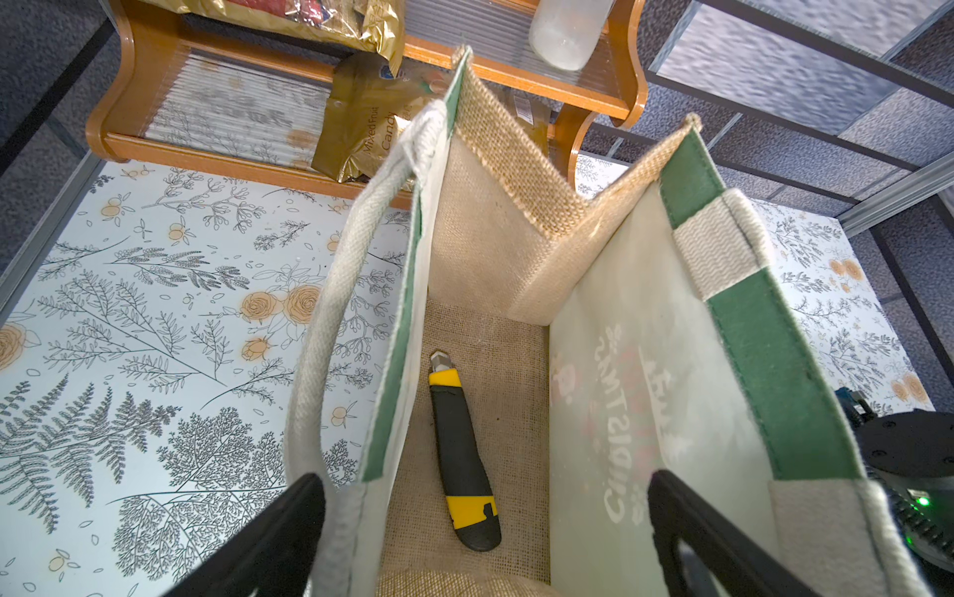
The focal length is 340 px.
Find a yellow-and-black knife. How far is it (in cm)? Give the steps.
Location: (464, 465)
Opposite edges: (437, 458), (477, 447)
Span in the image = √((477 − 437)² + (458 − 447)²) = 41 px
Real span ≈ 3.4 cm
Depth = focal length × real span ÷ span in the image = 340 × 3.4 ÷ 41 = 28.2 cm
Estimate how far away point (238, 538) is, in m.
0.069
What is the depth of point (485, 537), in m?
0.268
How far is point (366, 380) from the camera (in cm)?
31.1
